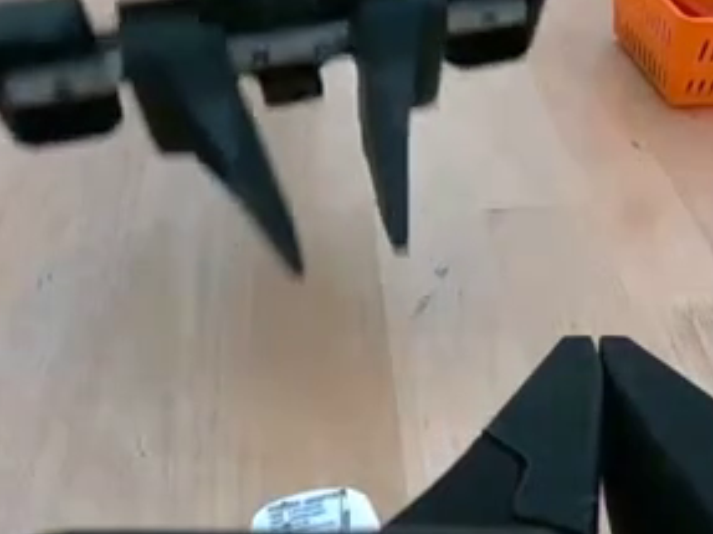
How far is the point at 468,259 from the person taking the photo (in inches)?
12.51

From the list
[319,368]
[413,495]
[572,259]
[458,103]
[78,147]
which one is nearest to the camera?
[413,495]

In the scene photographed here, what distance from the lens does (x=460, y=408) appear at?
0.862ft

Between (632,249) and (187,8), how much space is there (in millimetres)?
192

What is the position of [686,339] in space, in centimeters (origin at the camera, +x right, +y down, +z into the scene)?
(12.2, 2.7, 28.3)

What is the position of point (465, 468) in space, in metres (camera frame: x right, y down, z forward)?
(0.009, 0.017, 0.068)

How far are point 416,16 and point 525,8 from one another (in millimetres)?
53

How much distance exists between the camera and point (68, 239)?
0.327 metres

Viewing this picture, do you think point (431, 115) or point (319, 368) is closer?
point (319, 368)

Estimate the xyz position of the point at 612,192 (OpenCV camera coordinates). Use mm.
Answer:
(116, -34, 352)

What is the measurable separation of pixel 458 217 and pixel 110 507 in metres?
0.170

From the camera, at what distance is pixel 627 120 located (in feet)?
1.317

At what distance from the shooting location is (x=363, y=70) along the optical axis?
253 mm

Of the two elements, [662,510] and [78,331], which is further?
[78,331]

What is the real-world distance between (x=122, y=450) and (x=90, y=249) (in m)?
0.095

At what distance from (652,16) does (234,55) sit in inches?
9.69

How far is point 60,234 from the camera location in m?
0.329

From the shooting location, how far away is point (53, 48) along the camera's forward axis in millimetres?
254

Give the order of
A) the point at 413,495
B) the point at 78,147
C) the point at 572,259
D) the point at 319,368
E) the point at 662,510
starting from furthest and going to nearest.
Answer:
the point at 78,147, the point at 572,259, the point at 319,368, the point at 413,495, the point at 662,510

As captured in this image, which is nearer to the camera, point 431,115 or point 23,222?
point 23,222

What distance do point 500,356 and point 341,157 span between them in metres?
0.135

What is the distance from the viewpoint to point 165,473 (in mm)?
248

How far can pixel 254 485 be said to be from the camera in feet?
0.801
